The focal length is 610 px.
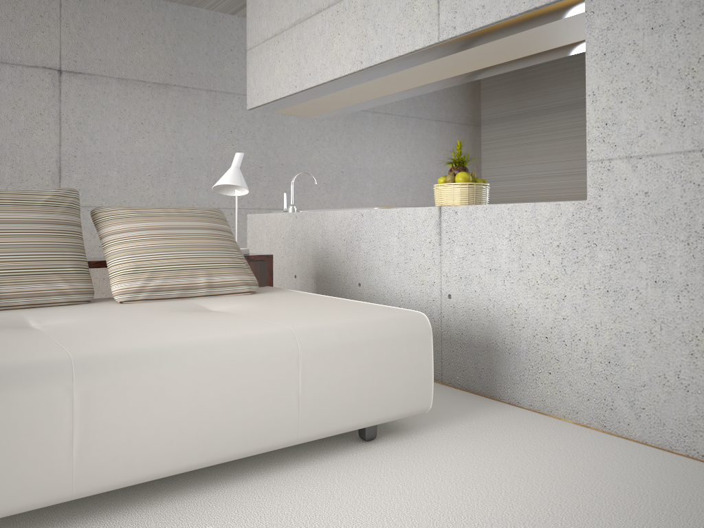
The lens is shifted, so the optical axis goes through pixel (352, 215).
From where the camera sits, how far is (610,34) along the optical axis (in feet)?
8.67

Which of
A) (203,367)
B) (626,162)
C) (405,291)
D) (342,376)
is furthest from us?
(405,291)

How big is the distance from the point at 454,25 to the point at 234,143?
140 inches

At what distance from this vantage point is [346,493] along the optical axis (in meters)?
2.05

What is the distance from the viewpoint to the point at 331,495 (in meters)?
2.04

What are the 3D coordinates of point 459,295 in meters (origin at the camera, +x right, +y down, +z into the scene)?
(0.60, 0.45, 3.37)

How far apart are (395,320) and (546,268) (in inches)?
33.2

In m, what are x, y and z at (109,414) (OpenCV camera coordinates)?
(-0.74, 0.61, 1.85)

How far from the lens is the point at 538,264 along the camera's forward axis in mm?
2941

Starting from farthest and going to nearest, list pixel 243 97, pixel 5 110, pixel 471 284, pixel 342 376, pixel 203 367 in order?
1. pixel 243 97
2. pixel 5 110
3. pixel 471 284
4. pixel 342 376
5. pixel 203 367

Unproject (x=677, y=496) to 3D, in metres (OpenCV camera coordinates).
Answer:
(1.08, 0.93, 2.02)

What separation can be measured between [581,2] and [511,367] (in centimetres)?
181

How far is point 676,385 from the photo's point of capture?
2.41 meters

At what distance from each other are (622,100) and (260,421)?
197 cm

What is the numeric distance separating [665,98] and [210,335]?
6.57 feet

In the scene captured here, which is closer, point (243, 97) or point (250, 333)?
point (250, 333)

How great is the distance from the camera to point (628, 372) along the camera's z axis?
2.57 metres

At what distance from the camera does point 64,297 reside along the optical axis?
2.95 metres

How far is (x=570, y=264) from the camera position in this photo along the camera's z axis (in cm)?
280

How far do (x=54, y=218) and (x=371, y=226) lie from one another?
6.19 feet

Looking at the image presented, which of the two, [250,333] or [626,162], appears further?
[626,162]

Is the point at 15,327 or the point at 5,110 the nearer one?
the point at 15,327

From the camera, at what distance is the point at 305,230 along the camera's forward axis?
4700 mm
